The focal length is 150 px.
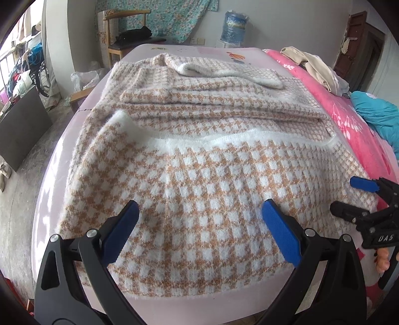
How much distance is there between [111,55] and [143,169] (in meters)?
1.40

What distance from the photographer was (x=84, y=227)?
91 millimetres

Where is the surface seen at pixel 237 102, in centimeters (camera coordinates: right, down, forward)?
(5.0, -7.8, 19.2)

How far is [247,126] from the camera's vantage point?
0.19 m

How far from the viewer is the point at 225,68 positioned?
253 millimetres

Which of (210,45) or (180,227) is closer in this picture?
(180,227)

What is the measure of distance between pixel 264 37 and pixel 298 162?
2.13 metres

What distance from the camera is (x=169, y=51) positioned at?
439mm

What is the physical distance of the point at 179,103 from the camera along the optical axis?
0.19m

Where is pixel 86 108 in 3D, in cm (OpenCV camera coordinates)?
(-20.3, -9.2, 20.5)

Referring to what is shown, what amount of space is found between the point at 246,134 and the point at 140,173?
0.357 ft

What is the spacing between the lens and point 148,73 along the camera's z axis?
228mm

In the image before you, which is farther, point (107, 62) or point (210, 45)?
point (210, 45)

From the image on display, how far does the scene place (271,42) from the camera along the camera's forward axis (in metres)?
1.41

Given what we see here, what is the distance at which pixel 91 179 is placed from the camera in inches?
4.32

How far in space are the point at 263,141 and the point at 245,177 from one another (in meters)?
0.04

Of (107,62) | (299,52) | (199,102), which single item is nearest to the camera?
(199,102)
